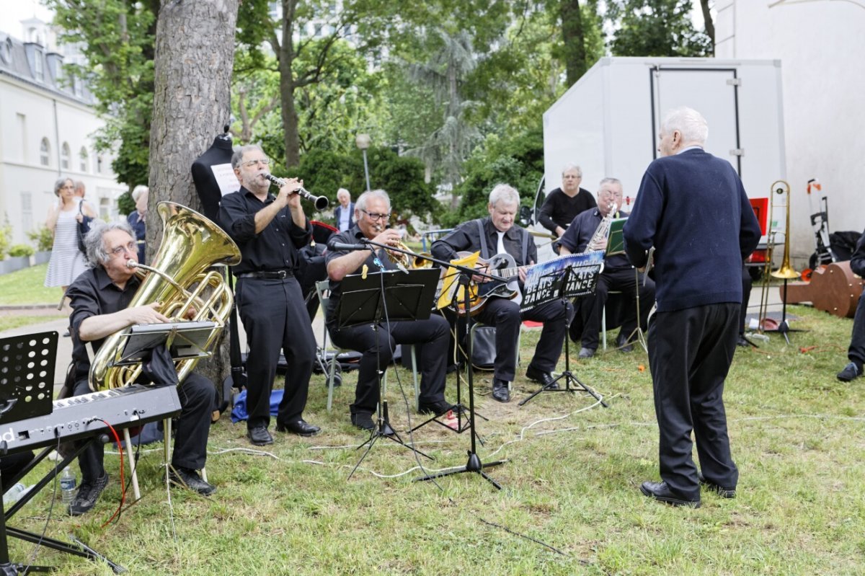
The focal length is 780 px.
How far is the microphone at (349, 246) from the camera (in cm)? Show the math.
Edge pixels: (326, 245), (371, 247)
Real size parallel to the image plane ~ 23.5 cm
Apparent size = sqrt((371 - 326)**2 + (247 - 245)**2) = 45 px
Depth = focal length * real size / apparent size = 780 * 23.5 / 45 = 407.3 cm
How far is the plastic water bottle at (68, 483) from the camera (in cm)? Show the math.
Edge pixels: (65, 466), (69, 504)
Real size parallel to the image plane ~ 20.3 cm
Apparent size = sqrt((69 - 65)**2 + (504 - 466)**2) = 38 px
Depth = focal length * real size / apparent size = 780 * 20.3 / 38 = 416.7 cm
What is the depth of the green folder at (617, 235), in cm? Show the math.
Edge pixels: (617, 218), (615, 255)
Real size parallel to the image plane ~ 33.8 cm
Apparent size = sqrt((617 - 615)**2 + (255 - 218)**2) = 37 px
Depth = focal length * real size / apparent size = 780 * 33.8 / 37 = 712.5 cm
